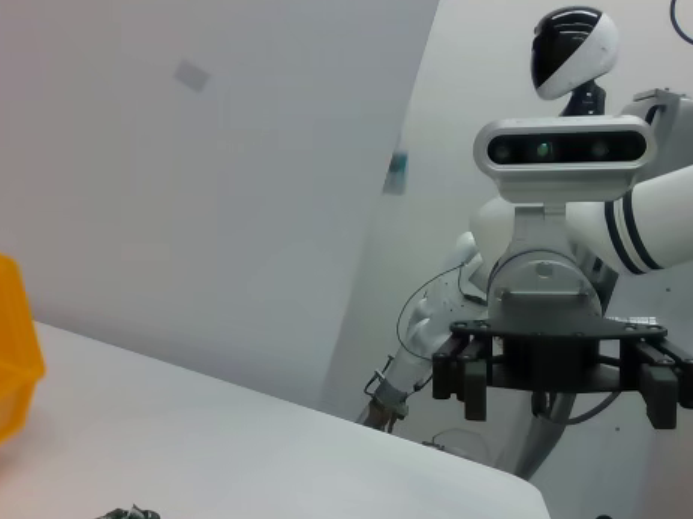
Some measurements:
* **camera depth of the point at (279, 410):** 793 mm
* **the point at (392, 379) / the point at (422, 32) distance:** 1268 mm
* **direct distance the point at (279, 410)–the point at (577, 44):** 1509 mm
* **camera depth of the point at (261, 177):** 850 mm
* **estimated depth of the point at (286, 90):** 840 mm
* **estimated depth of the point at (577, 44):** 2054 mm
* **distant one of the point at (422, 32), the point at (469, 313):** the point at (469, 313)
* **3D dist the point at (286, 90) to the point at (261, 177):** 83 mm
